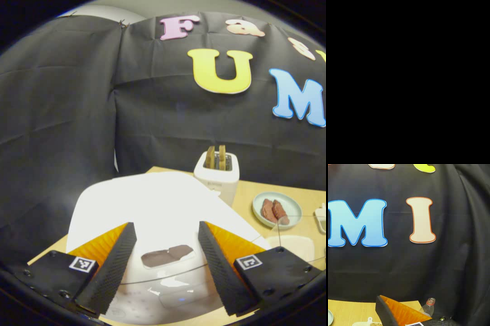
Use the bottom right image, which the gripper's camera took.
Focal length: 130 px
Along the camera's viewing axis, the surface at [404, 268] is 71.7 cm out.
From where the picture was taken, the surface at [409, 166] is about 72.4 cm away.
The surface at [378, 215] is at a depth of 64.7 cm.
